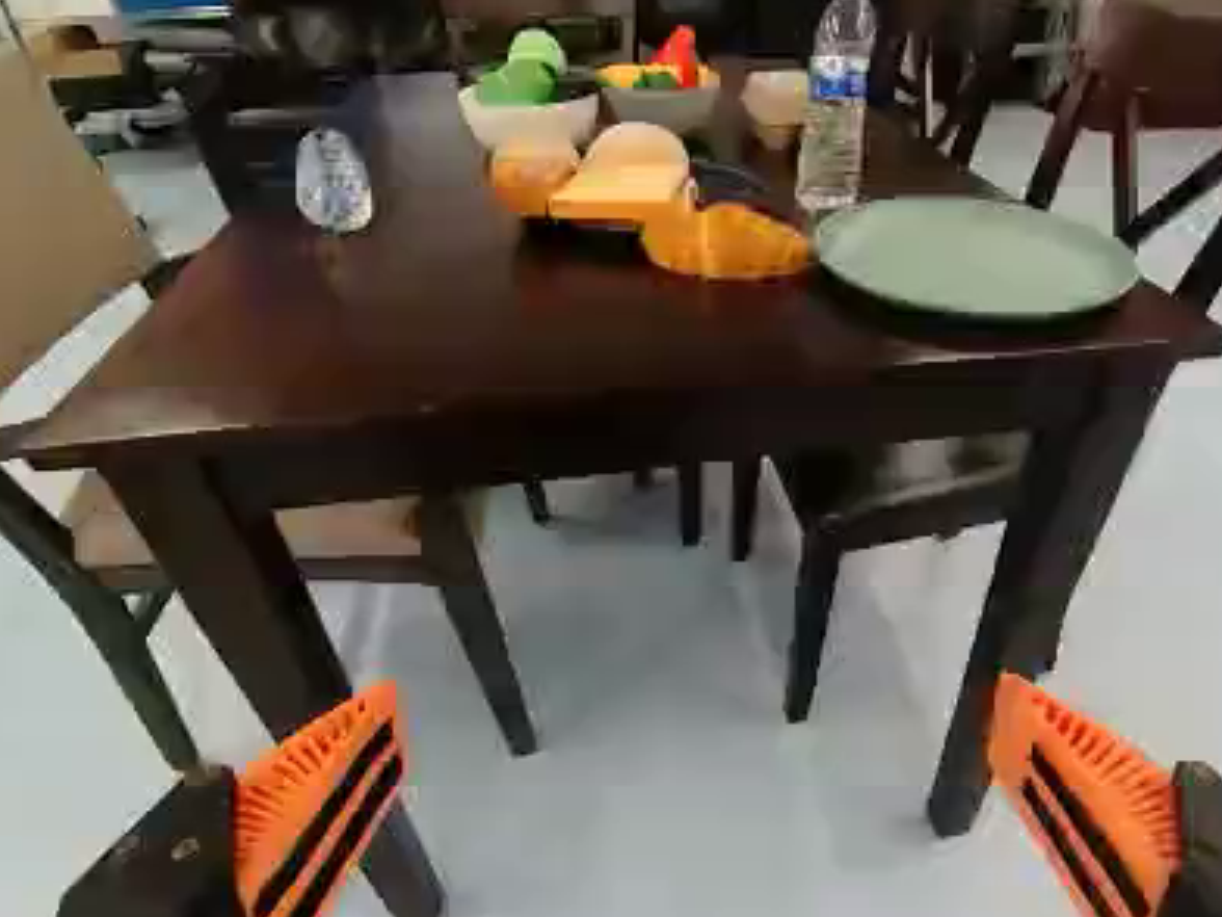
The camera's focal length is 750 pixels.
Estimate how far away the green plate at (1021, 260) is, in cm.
57.5
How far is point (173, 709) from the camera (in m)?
0.966
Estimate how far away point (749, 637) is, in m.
1.230
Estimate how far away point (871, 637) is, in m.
1.232
